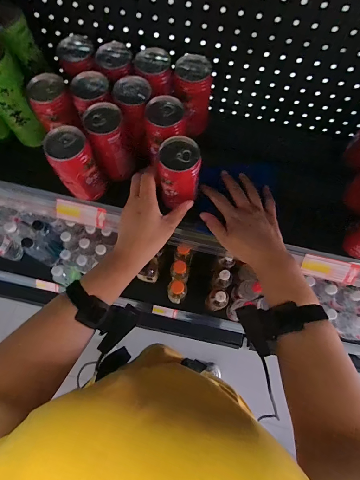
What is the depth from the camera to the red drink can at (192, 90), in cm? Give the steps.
Edges: (192, 53), (192, 137)
Physical size across the line of sight ≈ 14.5 cm
Size in pixels = 137 − 53 = 84 px
Focal length ≈ 270 px
Distance = focal length × physical size / size in pixels = 270 × 14.5 / 84 = 46.6 cm
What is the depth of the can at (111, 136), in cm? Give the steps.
Edges: (96, 103), (122, 180)
Physical size across the line of sight ≈ 13.2 cm
Size in pixels = √((122 − 96)² + (180 − 103)²) = 81 px
Distance = focal length × physical size / size in pixels = 270 × 13.2 / 81 = 44.0 cm
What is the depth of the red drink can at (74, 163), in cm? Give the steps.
Edges: (58, 126), (89, 201)
Physical size across the line of sight ≈ 12.6 cm
Size in pixels = √((89 − 58)² + (201 − 126)²) = 81 px
Distance = focal length × physical size / size in pixels = 270 × 12.6 / 81 = 42.0 cm
